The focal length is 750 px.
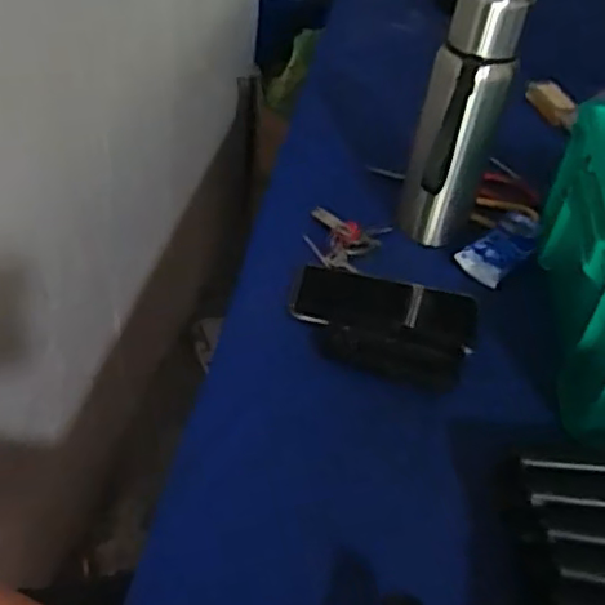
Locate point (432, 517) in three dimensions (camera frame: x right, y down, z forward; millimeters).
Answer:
(86, 146, 508)

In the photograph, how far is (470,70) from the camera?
64.7 cm

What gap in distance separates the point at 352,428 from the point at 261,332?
120mm

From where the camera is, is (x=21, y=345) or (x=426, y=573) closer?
(x=426, y=573)

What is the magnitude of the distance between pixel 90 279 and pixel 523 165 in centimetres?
60.7

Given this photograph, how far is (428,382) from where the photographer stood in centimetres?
60.0

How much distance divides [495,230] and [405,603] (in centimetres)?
44.0

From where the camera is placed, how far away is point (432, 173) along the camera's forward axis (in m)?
0.70

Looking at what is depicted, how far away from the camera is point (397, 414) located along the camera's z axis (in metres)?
0.58

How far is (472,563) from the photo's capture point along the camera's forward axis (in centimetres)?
48.1

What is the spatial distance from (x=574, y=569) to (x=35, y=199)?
0.69m

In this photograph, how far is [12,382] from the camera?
85.1 cm

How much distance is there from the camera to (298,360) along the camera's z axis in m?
0.61

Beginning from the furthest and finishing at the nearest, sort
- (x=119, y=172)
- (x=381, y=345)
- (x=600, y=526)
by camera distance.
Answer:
(x=119, y=172), (x=381, y=345), (x=600, y=526)

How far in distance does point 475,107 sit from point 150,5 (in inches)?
22.22

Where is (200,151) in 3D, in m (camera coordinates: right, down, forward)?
(-0.184, -0.265, 1.325)

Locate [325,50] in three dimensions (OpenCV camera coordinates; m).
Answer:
(0.031, -0.373, 1.135)

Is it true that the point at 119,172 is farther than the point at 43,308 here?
Yes

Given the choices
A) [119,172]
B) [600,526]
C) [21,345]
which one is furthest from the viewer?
[119,172]

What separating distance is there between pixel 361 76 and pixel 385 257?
359mm

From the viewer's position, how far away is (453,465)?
0.54 meters

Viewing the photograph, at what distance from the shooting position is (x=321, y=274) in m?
0.69

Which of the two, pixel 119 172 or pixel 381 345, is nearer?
pixel 381 345
